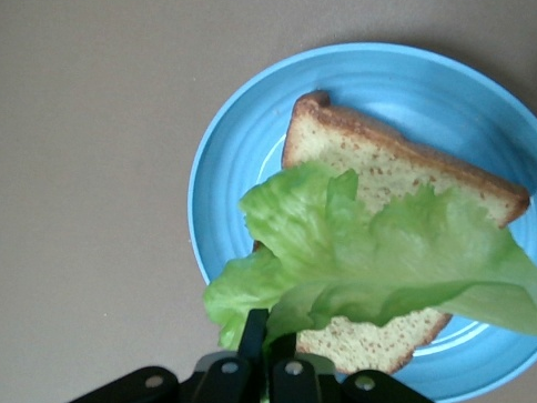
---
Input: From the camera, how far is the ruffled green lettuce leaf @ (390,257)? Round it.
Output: Looks like 15 centimeters.
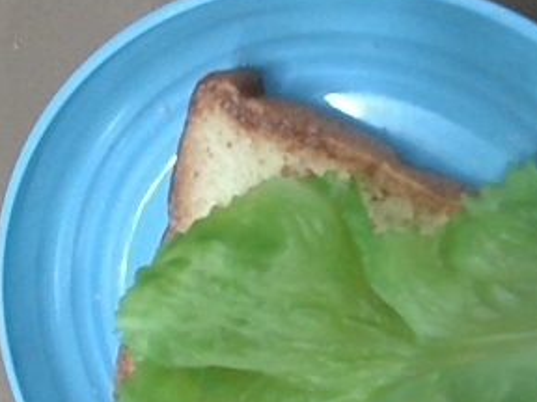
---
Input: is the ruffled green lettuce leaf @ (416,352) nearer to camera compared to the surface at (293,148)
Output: yes
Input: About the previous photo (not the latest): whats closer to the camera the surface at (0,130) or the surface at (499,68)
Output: The surface at (499,68), by the look of it.
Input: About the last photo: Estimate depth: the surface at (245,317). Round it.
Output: Somewhere near 14 centimeters.
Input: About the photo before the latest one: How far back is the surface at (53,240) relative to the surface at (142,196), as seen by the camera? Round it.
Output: About 6 centimeters.
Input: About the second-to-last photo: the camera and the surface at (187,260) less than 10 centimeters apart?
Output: no
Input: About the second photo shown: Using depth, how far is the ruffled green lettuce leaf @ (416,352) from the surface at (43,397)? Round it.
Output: Just about 13 centimeters.
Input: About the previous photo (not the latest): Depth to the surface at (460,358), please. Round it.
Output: The depth is 22 centimeters.
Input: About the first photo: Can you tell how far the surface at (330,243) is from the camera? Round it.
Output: About 15 centimeters.
